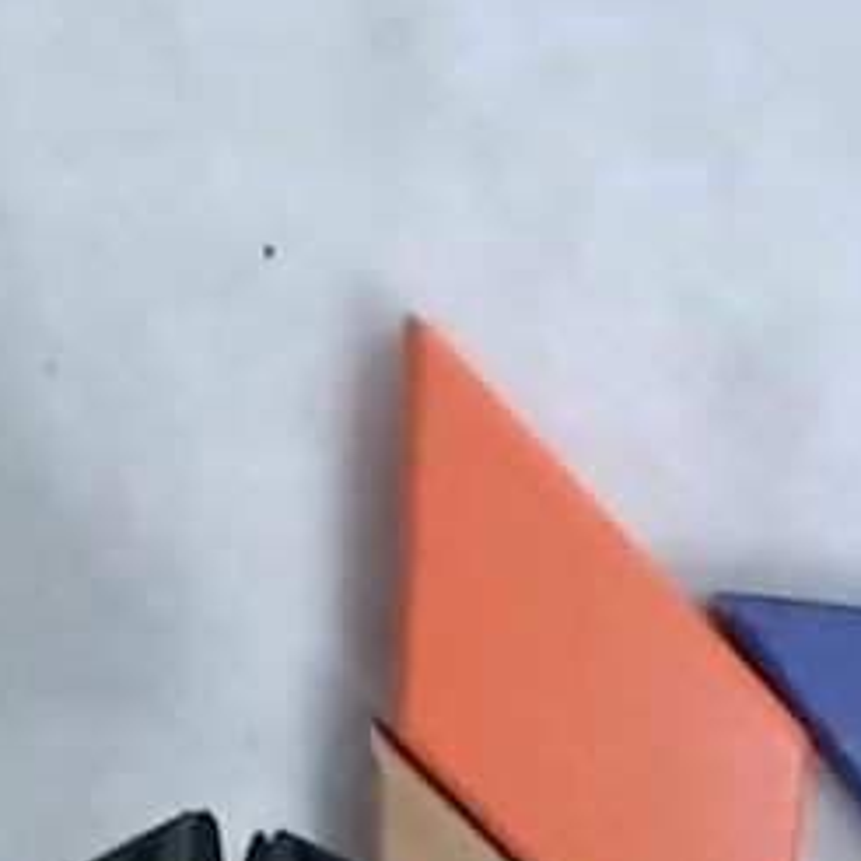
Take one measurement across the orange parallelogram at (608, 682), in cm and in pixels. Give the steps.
Physical size ≈ 2.5 cm
Edges: (470, 813), (692, 605)
Size in the image = √((692 − 470)² + (813 − 605)²) = 304 px
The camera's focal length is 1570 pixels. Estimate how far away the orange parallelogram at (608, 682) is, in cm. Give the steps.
Distance = focal length × physical size / size in the image = 1570 × 2.5 / 304 = 12.9 cm
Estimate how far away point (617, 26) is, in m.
0.123
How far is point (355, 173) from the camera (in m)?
0.127
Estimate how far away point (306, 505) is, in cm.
13.5
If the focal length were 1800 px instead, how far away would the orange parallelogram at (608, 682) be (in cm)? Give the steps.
Distance = focal length × physical size / size in the image = 1800 × 2.5 / 304 = 14.8 cm
